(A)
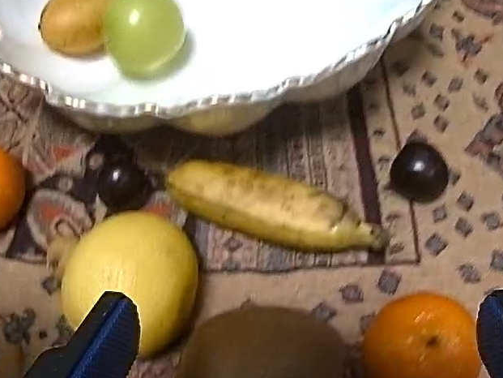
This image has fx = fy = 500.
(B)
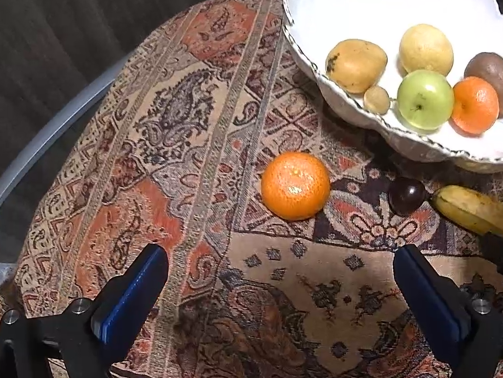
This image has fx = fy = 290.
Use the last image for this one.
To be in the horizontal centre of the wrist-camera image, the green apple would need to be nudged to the left.
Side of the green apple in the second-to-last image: left.
